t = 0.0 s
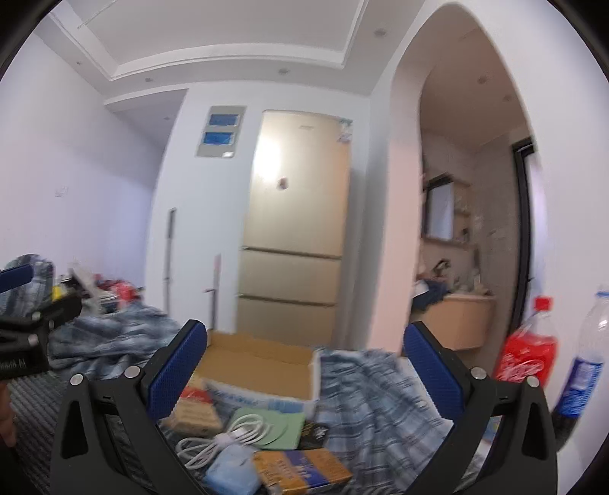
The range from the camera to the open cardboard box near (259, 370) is 1.3 feet.
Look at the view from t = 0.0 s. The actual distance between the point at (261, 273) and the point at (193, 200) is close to 3.1 feet.
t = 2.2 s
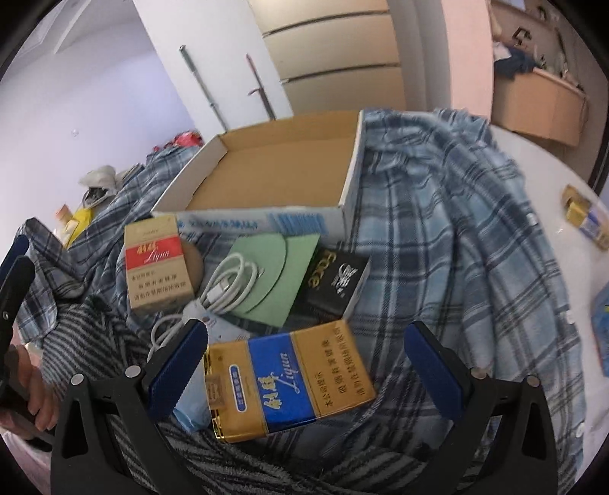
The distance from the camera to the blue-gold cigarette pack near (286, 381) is 0.3 feet.
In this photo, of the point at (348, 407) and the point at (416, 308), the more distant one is the point at (416, 308).
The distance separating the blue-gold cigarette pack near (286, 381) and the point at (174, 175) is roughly 1.4 feet.
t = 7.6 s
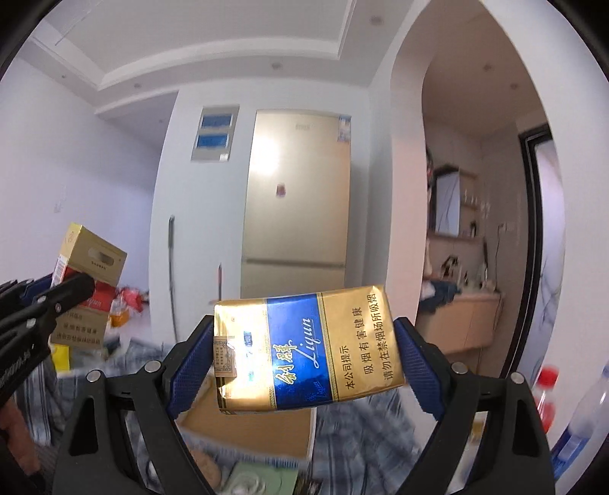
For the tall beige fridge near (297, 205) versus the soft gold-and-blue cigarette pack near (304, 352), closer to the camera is the soft gold-and-blue cigarette pack.
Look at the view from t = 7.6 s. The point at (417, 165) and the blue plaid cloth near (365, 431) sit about 4.4 feet from each other.
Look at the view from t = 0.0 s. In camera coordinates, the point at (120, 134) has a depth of 6.9 feet.
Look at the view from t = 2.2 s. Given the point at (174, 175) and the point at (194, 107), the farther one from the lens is the point at (194, 107).
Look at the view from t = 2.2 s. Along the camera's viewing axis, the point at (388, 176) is 0.7 feet out.
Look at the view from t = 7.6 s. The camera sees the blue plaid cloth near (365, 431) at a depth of 1.0 feet.
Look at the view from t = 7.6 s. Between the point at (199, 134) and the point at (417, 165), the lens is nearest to the point at (417, 165).
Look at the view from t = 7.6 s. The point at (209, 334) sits 0.3 feet from the camera.
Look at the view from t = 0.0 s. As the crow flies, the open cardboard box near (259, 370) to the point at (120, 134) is 11.3 feet.
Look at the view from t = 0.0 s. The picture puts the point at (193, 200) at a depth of 5.4 feet.
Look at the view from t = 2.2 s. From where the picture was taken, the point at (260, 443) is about 0.3 feet away.
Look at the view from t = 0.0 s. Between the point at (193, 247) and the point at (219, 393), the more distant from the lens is the point at (193, 247).
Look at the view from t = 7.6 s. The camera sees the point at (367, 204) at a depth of 5.4 feet.
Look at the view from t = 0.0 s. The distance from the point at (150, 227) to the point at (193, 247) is 1.5 feet.
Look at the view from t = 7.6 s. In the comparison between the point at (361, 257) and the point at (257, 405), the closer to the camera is the point at (257, 405).
